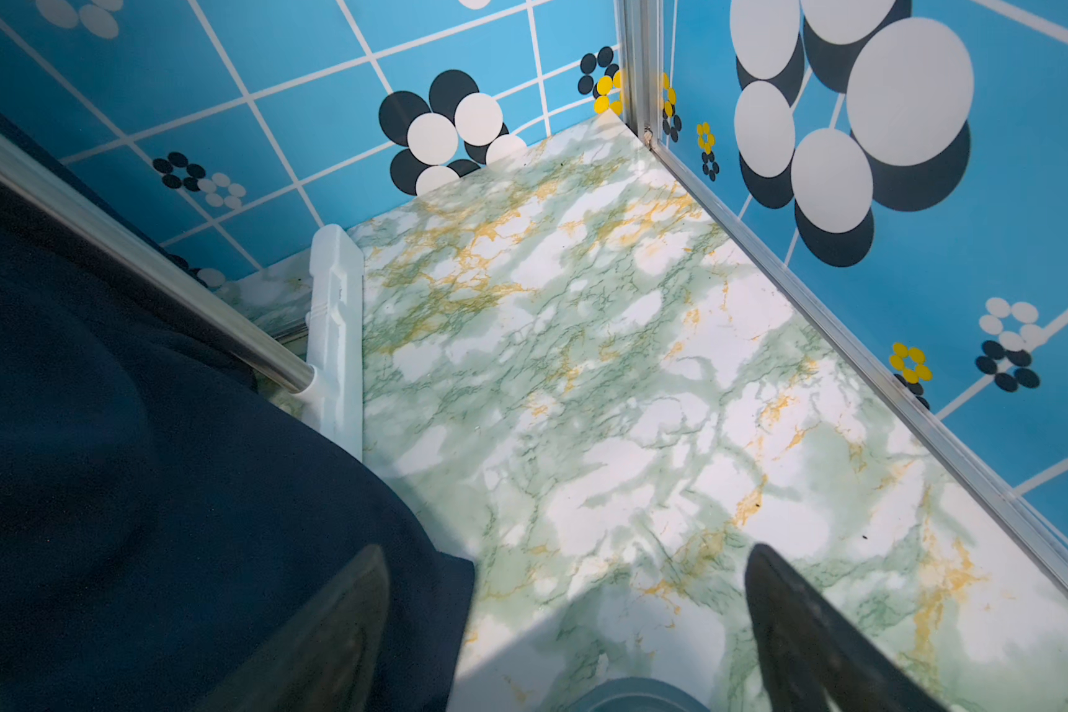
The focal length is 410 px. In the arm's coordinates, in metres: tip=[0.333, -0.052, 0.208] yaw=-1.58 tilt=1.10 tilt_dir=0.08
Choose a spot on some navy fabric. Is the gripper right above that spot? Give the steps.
Navy fabric: at (148, 514)
Going straight down, the gripper lands at: (612, 622)
Gap right in the picture ≈ -0.183 m
Gap up in the picture ≈ 0.028 m
Picture right, in the arm's axes = (cos(yaw), sin(yaw)) = (cos(-1.58), sin(-1.58)) = (-0.009, -1.000)
Picture up, in the arm's axes = (-sin(yaw), cos(yaw)) = (1.000, -0.009)
Move = gap right × picture right + gap up × picture up = -0.183 × (-0.009, -1.000) + 0.028 × (1.000, -0.009) = (0.030, 0.183) m
New position = tip + move = (0.333, -0.052) + (0.030, 0.183) = (0.363, 0.131) m
Length of the move = √(0.030² + 0.183²) = 0.185 m
Lined up (within 0.02 m)? 0.185 ≥ 0.02, so no
